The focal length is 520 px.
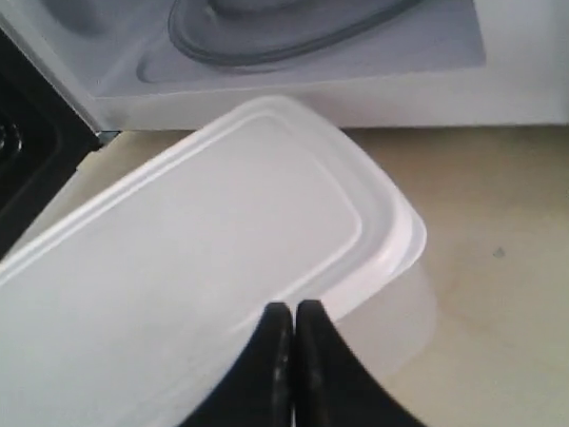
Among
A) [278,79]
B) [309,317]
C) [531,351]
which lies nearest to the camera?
[309,317]

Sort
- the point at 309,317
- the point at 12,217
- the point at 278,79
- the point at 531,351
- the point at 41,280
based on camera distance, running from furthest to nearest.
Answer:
1. the point at 12,217
2. the point at 278,79
3. the point at 41,280
4. the point at 531,351
5. the point at 309,317

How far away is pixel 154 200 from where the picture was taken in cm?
23.1

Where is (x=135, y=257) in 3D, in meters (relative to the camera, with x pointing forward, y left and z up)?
(0.211, 0.060, -0.018)

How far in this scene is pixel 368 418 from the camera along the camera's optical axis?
0.07 m

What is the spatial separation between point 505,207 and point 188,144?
0.481 ft

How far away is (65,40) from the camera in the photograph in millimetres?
355

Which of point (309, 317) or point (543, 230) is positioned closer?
point (309, 317)

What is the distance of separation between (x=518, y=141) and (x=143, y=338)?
0.630 ft

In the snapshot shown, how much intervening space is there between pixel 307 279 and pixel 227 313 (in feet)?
0.10

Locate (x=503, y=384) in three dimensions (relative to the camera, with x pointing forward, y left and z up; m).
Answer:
(0.179, -0.074, -0.058)

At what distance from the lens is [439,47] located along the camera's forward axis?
0.23 meters

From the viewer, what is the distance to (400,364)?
0.659 feet

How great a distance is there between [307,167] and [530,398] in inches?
4.32

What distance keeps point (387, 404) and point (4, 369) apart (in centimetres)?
18.0

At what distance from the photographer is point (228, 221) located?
0.20 metres

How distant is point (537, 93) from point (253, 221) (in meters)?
0.13

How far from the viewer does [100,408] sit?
168 mm

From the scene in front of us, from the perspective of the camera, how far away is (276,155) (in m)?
0.21

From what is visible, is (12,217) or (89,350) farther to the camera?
(12,217)

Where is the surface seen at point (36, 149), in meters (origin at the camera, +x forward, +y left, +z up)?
(0.357, 0.168, 0.044)

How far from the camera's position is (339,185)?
0.18m
